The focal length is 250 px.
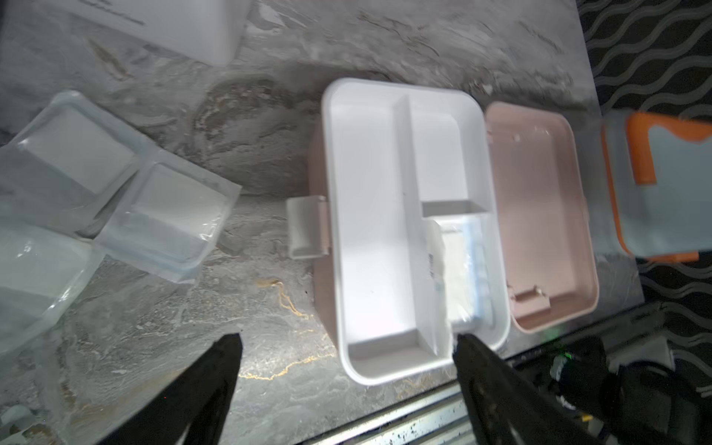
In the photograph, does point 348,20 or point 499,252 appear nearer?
point 499,252

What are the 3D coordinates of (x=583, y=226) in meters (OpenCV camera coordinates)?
(0.285, 0.017, 0.303)

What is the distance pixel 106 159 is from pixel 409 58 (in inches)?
15.73

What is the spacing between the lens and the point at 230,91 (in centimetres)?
29.5

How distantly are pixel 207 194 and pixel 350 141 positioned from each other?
171 millimetres

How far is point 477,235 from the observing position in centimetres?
23.6

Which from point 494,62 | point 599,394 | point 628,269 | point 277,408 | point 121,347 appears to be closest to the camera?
point 121,347

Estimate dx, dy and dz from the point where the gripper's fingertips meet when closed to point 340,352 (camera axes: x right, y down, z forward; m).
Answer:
(-0.008, 0.045, 0.084)

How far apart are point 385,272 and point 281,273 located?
5.33 inches

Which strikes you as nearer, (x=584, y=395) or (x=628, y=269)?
(x=584, y=395)

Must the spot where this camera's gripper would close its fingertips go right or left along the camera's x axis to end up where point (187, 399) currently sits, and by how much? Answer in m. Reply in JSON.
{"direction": "left", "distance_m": 0.044}

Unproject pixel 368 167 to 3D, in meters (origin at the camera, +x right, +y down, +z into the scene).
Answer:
(0.016, -0.035, 0.214)

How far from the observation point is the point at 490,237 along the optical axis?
23.2cm

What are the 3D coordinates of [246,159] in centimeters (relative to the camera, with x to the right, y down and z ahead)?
(-12.2, -5.6, 29.2)

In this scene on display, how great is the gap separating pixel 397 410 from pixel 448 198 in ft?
0.857

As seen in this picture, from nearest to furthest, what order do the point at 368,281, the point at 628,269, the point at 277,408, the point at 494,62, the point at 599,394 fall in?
1. the point at 368,281
2. the point at 277,408
3. the point at 599,394
4. the point at 494,62
5. the point at 628,269

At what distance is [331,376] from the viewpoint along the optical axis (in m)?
0.293

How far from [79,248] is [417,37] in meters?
0.490

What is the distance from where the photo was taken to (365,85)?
19.7cm

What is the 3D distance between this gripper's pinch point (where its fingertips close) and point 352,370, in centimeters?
10.4

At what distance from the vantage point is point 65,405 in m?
0.221

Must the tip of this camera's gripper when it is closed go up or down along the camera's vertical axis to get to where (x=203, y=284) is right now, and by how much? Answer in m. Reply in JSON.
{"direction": "down", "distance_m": 0.023}

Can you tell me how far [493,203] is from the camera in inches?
9.28

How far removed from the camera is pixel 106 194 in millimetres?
246

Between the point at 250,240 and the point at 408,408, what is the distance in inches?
11.01

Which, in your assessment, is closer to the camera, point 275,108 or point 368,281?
point 368,281

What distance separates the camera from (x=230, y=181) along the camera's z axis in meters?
0.285
